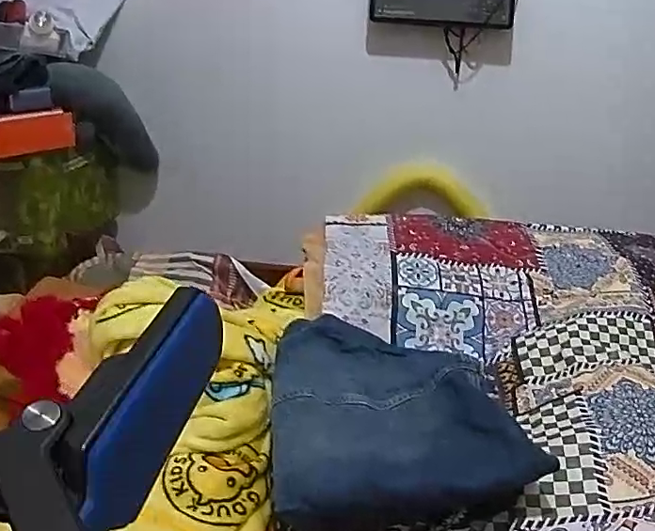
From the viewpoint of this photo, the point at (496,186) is 5.3 feet away.
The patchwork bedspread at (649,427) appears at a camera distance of 1.7 feet.
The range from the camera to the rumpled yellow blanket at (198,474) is 1.8 feet.
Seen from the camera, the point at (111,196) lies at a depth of 5.7 feet.
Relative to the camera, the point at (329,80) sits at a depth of 5.2 feet.
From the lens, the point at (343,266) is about 2.7 feet away.
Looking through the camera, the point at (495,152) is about 5.2 feet away.
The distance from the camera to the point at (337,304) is 2.6 feet.
